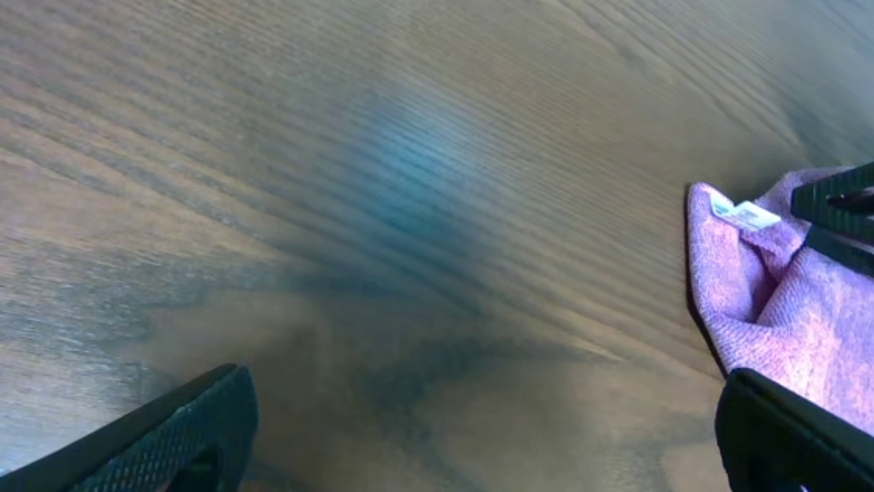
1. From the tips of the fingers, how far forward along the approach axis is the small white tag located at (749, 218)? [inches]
Approximately 6.8 inches.
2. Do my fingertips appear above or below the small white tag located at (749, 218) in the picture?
The fingertips appear below the small white tag located at (749, 218) in the picture.
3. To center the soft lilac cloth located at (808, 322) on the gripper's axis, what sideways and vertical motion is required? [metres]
Move 0.169 metres to the right and 0.092 metres down.
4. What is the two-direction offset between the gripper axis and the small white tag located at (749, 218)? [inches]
In the gripper's own frame, pointing the fingers straight at the small white tag located at (749, 218) calls for a shift of 5.7 inches to the right and 2.0 inches down.
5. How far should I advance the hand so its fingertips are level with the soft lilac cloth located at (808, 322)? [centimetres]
Something like 13.7 centimetres.
